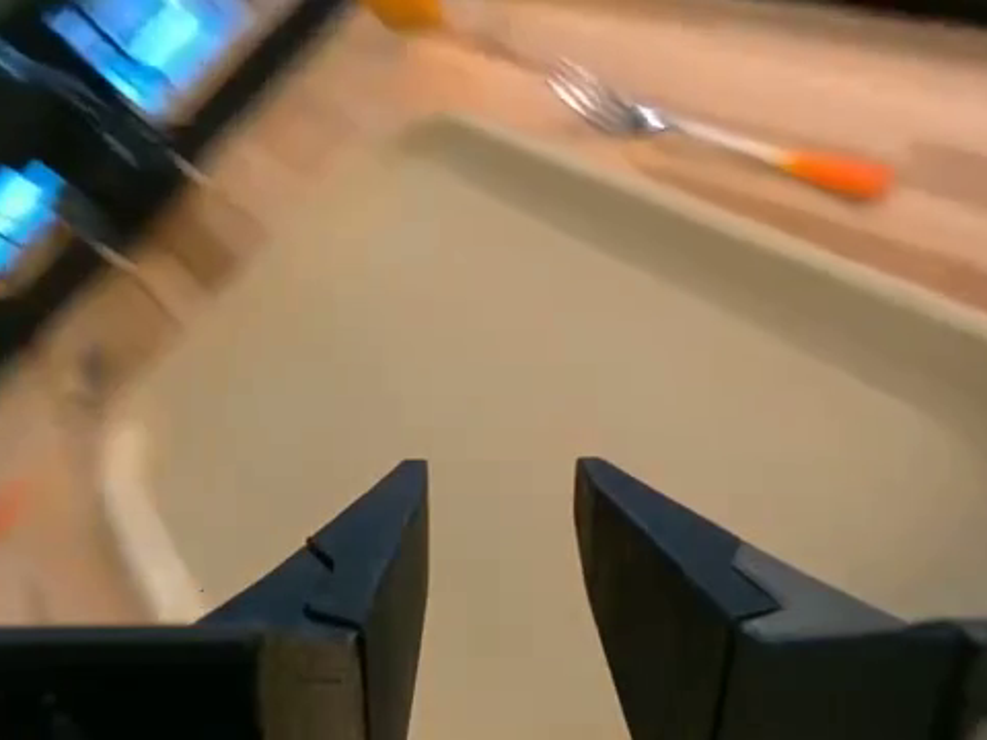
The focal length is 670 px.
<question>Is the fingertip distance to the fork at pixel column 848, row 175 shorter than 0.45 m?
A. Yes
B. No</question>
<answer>A</answer>
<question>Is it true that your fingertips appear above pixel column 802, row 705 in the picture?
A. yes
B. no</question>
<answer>A</answer>
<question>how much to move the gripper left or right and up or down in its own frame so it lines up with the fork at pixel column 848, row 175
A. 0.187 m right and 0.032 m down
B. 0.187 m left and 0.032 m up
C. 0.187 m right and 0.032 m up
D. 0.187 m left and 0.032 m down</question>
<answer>C</answer>
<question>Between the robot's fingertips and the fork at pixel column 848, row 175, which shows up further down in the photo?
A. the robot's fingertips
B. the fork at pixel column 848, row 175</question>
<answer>A</answer>
